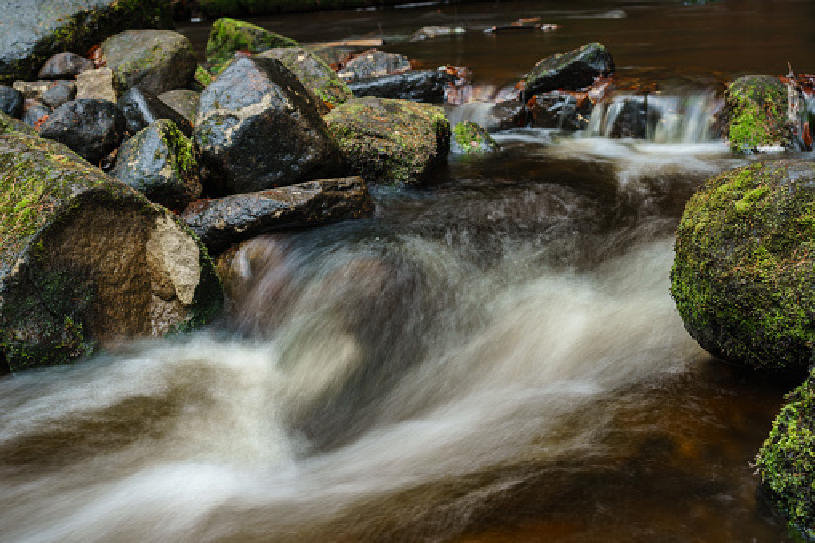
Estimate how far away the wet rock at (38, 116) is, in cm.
686.3
